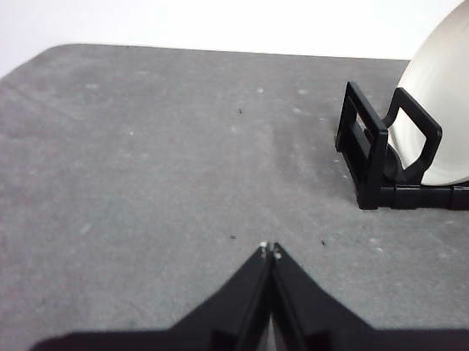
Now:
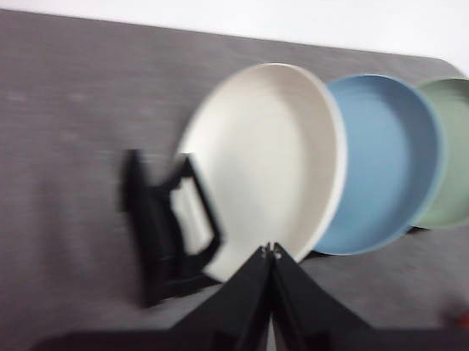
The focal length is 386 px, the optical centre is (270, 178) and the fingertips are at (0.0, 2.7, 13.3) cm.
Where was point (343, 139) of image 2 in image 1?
out of view
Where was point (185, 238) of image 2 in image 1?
[400, 159]
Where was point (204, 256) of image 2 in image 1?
[421, 160]
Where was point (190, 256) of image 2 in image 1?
[406, 168]
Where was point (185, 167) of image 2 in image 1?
[398, 96]
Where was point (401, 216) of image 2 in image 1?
out of view
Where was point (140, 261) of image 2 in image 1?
[356, 179]
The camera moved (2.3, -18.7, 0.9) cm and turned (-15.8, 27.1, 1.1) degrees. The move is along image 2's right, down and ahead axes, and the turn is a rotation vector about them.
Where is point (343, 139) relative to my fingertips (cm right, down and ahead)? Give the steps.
Match in image 1: out of view, so can't triangulate
Depth ≈ 31.6 cm
Right of the camera = (x − centre x) × depth / focal length = (343 − 270) × 31.6 / 386 = 6.0 cm
Down from the camera = (y − centre y) × depth / focal length = (139 − 178) × 31.6 / 386 = -3.2 cm
From the fingertips = (right, down, depth) − fingertips = (6.0, -3.2, 31.6) − (0.0, 2.7, 13.3) = (6.0, -5.9, 18.3) cm
Between the fingers? no
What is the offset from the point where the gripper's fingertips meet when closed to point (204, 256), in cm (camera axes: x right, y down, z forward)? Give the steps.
Match in image 1: (421, 160)
Lens distortion: small
Without the rotation = (421, 160) rotated by (15.8, -27.1, -1.1) degrees = (231, 51)
Shift in y = 51 − 256 = -205 px
Pixels from centre = 51 − 178 = -127 px
Depth = (focal length × move down − pixels from centre × move ahead) / shift = (386 × (-18.7) − (-127) × 0.9) / (-205) = (-7218.2 − (-114.3)) / (-205) = -7103.9 / (-205) = 34.7 cm
Right of the camera = (x − centre x) × depth / focal length = (204 − 270) × 34.7 / 386 = -5.9 cm
Down from the camera = (y − centre y) × depth / focal length = (256 − 178) × 34.7 / 386 = 7.0 cm
From the fingertips = (right, down, depth) − fingertips = (-5.9, 7.0, 34.7) − (0.0, 2.7, 13.3) = (-5.9, 4.3, 21.4) cm
Between the fingers? no
